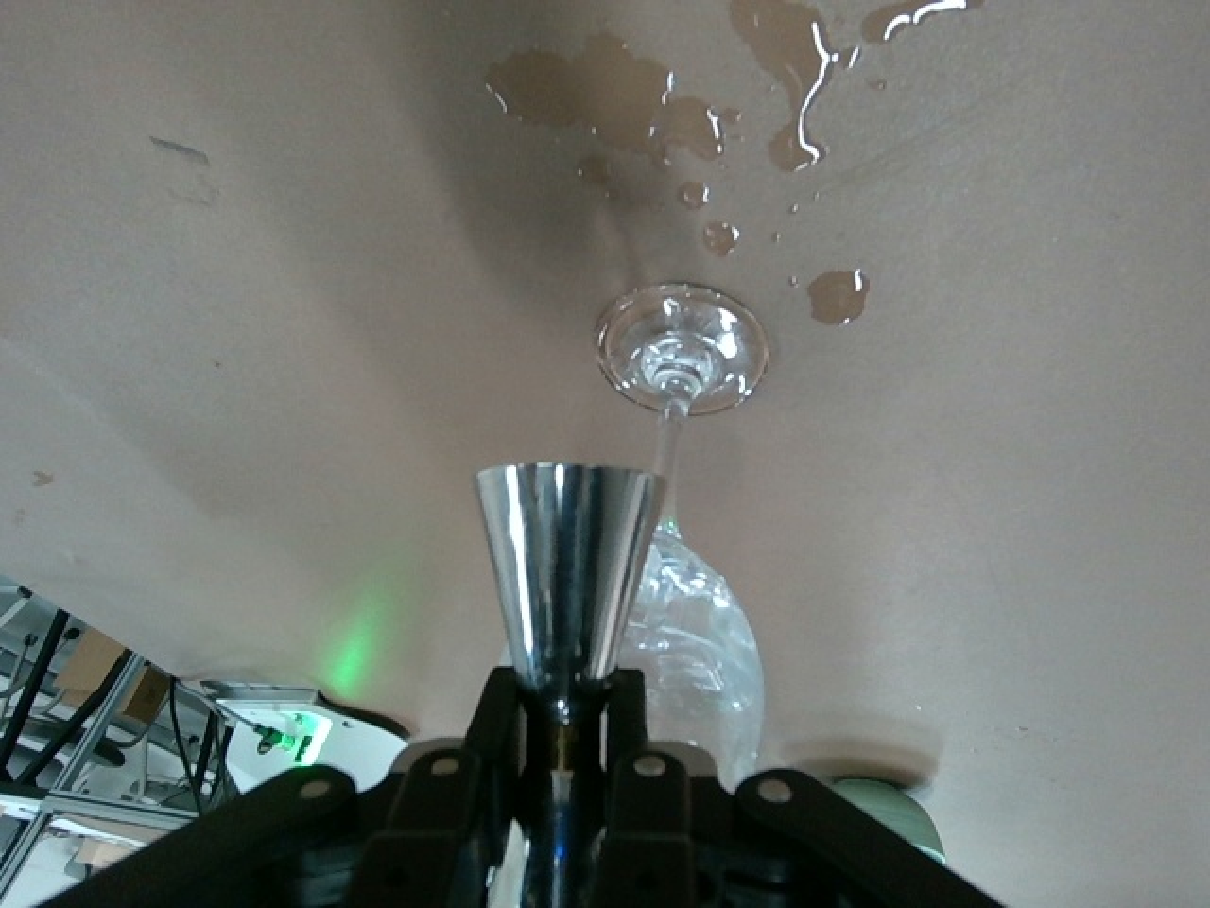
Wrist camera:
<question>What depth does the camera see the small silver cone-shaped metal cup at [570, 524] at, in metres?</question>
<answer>It's 0.137 m away.</answer>
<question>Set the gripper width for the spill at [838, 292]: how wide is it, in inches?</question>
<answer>Something like 0.7 in.</answer>
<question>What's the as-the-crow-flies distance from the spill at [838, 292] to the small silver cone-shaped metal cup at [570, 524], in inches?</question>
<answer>Close to 6.6 in.</answer>
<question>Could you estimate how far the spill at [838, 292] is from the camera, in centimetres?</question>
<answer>I'd say 25.9 cm.</answer>
